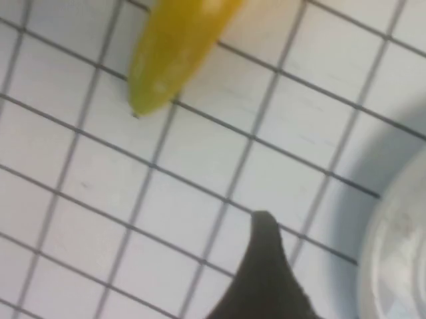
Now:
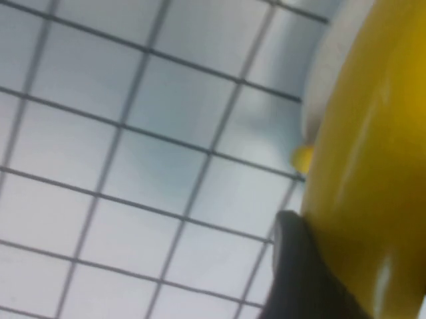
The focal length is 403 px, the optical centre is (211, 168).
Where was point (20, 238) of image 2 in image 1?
out of view
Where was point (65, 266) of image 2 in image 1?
out of view
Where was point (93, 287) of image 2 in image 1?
out of view
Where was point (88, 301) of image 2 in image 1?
out of view
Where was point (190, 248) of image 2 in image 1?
out of view
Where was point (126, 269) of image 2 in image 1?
out of view
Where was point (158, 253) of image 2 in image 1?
out of view
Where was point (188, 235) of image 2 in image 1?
out of view
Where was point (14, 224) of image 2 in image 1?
out of view
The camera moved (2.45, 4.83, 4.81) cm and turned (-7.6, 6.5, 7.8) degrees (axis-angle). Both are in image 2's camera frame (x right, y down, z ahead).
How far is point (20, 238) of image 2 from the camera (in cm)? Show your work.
Same point in image 1: out of view, so can't triangulate
Depth ≈ 22.2 cm
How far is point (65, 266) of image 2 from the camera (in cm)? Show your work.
Same point in image 1: out of view, so can't triangulate
Depth ≈ 22.7 cm
